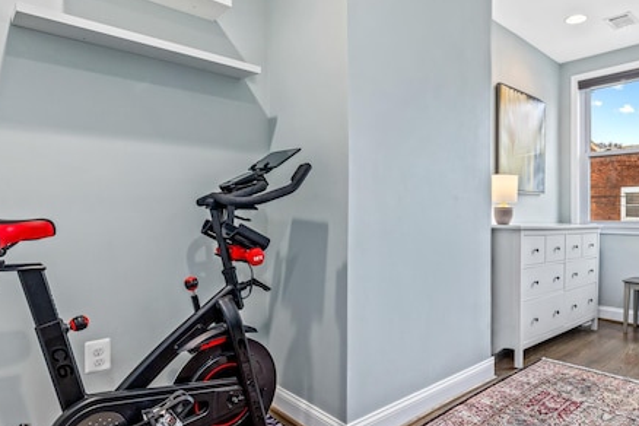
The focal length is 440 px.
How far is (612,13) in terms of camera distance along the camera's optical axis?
319 cm

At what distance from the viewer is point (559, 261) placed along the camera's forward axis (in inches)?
121

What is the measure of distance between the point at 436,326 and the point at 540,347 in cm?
140

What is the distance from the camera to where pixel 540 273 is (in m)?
2.89

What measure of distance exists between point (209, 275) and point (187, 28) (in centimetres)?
114

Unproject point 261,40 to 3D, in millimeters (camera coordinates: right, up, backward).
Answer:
(-290, 902, -2309)

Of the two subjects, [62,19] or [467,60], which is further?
[467,60]

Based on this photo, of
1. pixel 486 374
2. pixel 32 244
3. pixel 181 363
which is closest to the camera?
pixel 32 244

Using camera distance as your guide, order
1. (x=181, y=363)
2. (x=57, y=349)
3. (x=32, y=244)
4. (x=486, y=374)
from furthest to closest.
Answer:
(x=486, y=374) > (x=181, y=363) > (x=32, y=244) > (x=57, y=349)

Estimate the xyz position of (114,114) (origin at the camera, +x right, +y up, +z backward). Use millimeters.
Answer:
(-825, 402, -1872)

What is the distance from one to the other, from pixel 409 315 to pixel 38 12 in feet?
6.16

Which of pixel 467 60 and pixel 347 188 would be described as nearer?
pixel 347 188

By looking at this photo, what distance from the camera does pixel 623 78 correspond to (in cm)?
381

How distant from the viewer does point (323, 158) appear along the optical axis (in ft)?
6.43

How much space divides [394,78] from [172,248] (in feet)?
4.20

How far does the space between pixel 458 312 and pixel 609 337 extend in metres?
1.85

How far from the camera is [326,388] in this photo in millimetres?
1942

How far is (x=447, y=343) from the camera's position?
7.50ft

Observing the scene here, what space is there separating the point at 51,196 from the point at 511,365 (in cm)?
270

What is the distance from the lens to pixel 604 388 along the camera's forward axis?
231 cm

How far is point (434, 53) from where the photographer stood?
87.5 inches

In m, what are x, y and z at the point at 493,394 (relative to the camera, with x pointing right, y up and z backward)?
(0.95, -0.99, -2.29)

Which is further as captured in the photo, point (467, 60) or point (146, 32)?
point (467, 60)
